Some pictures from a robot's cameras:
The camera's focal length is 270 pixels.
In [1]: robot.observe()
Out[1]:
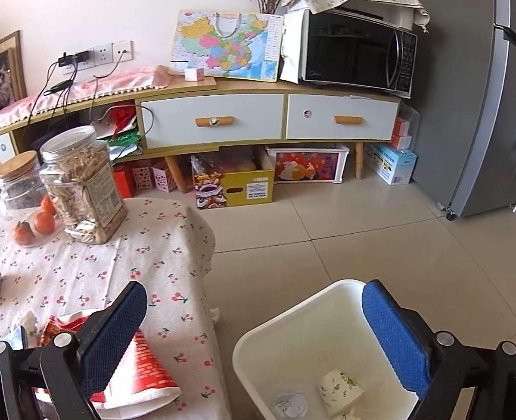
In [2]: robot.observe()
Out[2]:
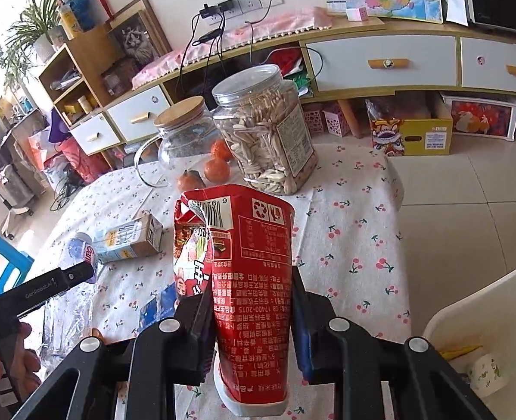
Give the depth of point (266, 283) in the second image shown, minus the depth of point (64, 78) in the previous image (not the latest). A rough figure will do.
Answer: -720mm
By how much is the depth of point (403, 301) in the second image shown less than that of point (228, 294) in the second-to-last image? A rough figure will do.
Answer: 450mm
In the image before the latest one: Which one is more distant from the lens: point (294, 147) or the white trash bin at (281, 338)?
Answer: Point (294, 147)
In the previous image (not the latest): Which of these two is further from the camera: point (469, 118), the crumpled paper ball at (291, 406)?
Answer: Point (469, 118)
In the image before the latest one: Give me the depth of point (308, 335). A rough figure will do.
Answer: 386mm
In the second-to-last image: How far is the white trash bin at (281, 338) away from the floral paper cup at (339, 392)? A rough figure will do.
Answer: 217mm
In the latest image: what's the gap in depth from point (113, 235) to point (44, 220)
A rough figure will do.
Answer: 1182mm
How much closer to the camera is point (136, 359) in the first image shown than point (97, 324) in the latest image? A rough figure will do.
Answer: 132mm
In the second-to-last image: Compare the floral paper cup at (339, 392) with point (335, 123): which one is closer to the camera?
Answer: The floral paper cup at (339, 392)
